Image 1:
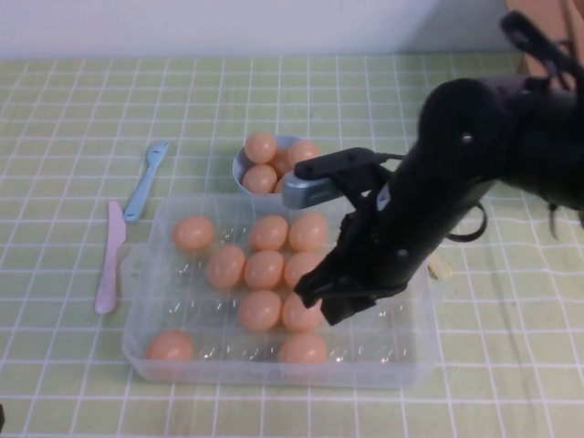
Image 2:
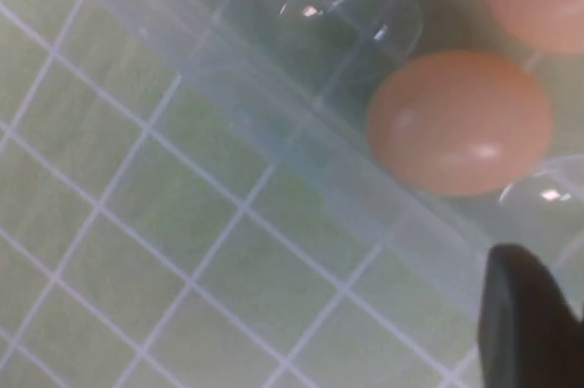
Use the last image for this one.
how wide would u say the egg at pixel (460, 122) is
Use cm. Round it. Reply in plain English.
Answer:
About 5 centimeters, judging by the image.
